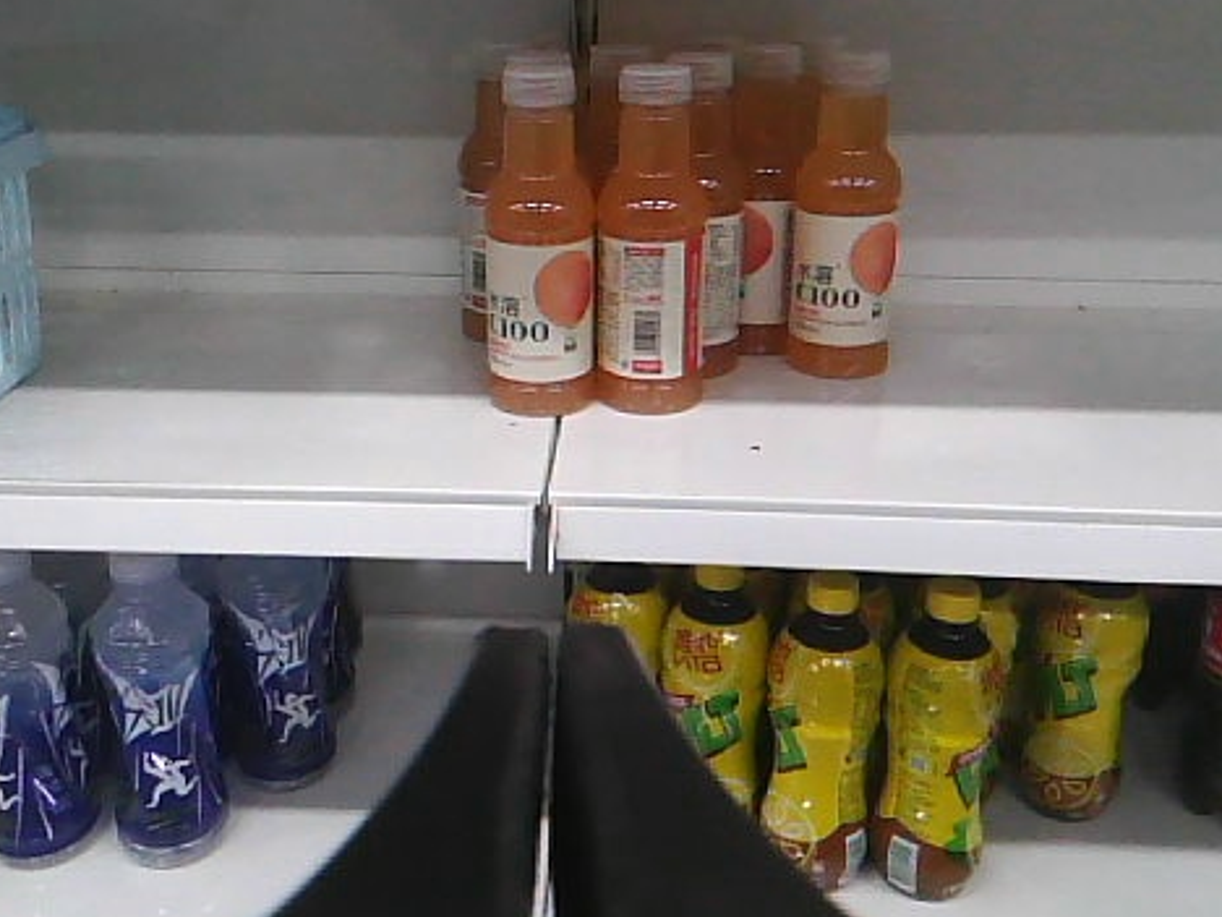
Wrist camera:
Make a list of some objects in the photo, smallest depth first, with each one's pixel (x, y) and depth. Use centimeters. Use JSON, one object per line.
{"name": "orange juice bottle", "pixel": [539, 212], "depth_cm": 72.2}
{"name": "orange juice bottle", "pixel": [654, 205], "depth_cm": 72.4}
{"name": "orange juice bottle", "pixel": [599, 134], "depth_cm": 74.8}
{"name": "yellow bottle", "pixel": [826, 677], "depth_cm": 76.1}
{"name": "orange juice bottle", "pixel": [716, 165], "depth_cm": 76.5}
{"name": "orange juice bottle", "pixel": [844, 254], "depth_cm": 78.5}
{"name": "yellow bottle", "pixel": [714, 643], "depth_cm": 78.9}
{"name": "orange juice bottle", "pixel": [766, 100], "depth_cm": 80.9}

